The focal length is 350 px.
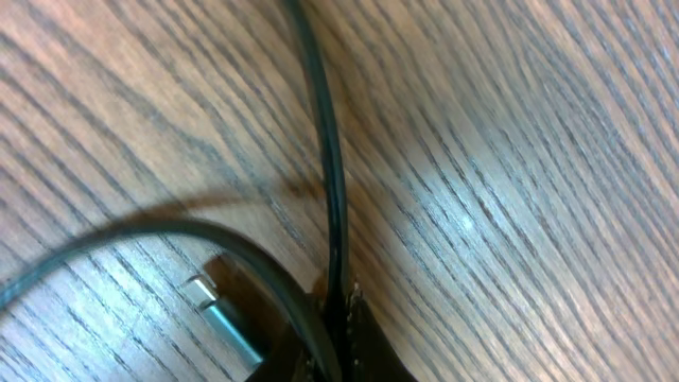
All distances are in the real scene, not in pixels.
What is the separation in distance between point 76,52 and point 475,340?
5.25 inches

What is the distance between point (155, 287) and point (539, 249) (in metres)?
0.109

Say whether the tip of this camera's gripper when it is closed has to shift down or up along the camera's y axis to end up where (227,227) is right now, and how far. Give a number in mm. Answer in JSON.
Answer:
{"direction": "up", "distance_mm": 24}

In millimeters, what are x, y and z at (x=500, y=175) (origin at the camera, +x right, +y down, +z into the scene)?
(44, -5, 94)

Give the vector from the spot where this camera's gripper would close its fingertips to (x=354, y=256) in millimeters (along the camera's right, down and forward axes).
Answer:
(5, -16, 1)

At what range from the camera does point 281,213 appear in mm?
93

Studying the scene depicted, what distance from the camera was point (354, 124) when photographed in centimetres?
9.0

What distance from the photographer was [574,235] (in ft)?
0.322

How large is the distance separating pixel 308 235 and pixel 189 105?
0.046 meters

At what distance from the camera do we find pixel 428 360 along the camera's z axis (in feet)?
0.337

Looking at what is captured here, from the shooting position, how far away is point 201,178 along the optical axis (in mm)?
91

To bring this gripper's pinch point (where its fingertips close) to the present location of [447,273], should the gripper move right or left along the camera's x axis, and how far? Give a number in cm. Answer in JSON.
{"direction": "right", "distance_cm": 3.1}

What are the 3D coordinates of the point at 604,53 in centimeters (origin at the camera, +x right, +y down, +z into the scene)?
(6.9, -3.7, 9.0)

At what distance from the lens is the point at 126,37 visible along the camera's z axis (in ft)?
0.278

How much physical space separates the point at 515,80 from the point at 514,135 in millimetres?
14

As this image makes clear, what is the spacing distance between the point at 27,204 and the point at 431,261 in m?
0.111

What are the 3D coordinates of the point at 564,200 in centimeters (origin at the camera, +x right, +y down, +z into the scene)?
(6.3, 0.2, 9.6)

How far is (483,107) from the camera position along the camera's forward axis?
0.091m

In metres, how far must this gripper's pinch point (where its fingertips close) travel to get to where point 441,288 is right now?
0.031

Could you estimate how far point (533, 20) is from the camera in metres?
0.088

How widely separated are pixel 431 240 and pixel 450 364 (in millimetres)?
40

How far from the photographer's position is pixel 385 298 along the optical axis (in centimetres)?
9.9
